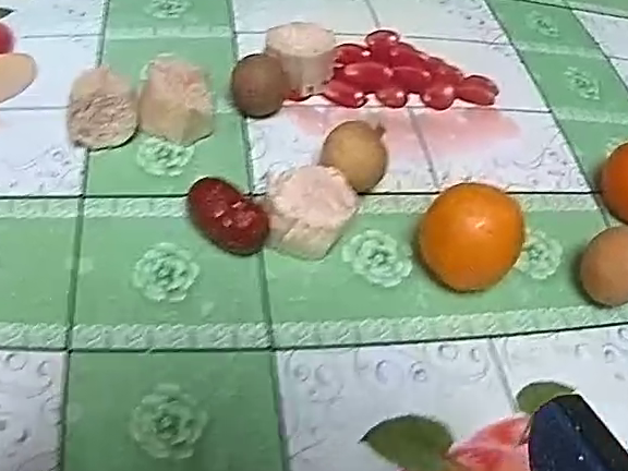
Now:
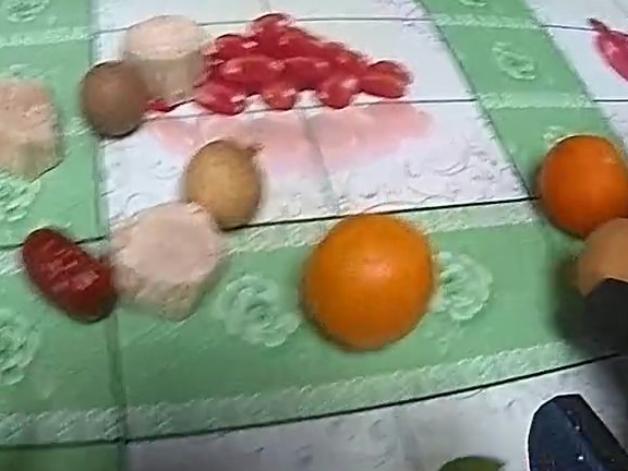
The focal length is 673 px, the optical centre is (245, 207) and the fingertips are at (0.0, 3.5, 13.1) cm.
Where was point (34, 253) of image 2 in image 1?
[201, 196]
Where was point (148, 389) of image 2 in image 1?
[291, 311]
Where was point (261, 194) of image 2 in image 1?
[385, 167]
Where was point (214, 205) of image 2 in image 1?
[349, 170]
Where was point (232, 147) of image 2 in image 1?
[365, 126]
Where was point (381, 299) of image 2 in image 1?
[484, 248]
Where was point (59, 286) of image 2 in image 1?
[224, 222]
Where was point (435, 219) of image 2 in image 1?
[518, 201]
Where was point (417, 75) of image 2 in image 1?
[502, 89]
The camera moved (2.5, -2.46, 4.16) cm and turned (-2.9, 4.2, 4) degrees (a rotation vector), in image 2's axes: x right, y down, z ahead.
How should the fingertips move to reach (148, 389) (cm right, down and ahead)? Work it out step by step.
In image 1: (291, 311)
Lens distortion: small
Without the rotation = (291, 311) rotated by (2.9, -4.2, -4) degrees = (247, 274)
Shift in y = 274 - 389 = -115 px
Pixels from centre = 274 - 207 = 67 px
Depth = (focal length × move down - pixels from centre × move ahead) / shift = (673 × (-2.46) - 67 × 4.16) / (-115) = (-1655.58 - 278.72) / (-115) = -1934.3 / (-115) = 16.8 cm
Right of the camera = (x - centre x) × depth / focal length = (148 - 245) × 16.8 / 673 = -2.4 cm
Down from the camera = (y - centre y) × depth / focal length = (389 - 207) × 16.8 / 673 = 4.5 cm
Offset = (right, down, depth) - fingertips = (-2.4, 4.5, 16.8) - (0.0, 3.5, 13.1) = (-2.4, 1.0, 3.7) cm
Between the fingers? no
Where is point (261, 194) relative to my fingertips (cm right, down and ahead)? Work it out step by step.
In image 1: (385, 167)
Lens distortion: small
Without the rotation = (385, 167) rotated by (2.9, -4.2, -4) degrees = (330, 125)
Shift in x = 330 - 261 = 69 px
Pixels from centre = 330 - 245 = 85 px
Depth = (focal length × move right - pixels from centre × move ahead) / shift = (673 × 2.5 - 85 × 4.16) / 69 = (1682.5 - 353.6) / 69 = 1328.9 / 69 = 19.3 cm
Right of the camera = (x - centre x) × depth / focal length = (261 - 245) × 19.3 / 673 = 0.5 cm
Down from the camera = (y - centre y) × depth / focal length = (194 - 207) × 19.3 / 673 = -0.4 cm
Offset = (right, down, depth) - fingertips = (0.5, -0.4, 19.3) - (0.0, 3.5, 13.1) = (0.5, -3.9, 6.2) cm
Between the fingers? no
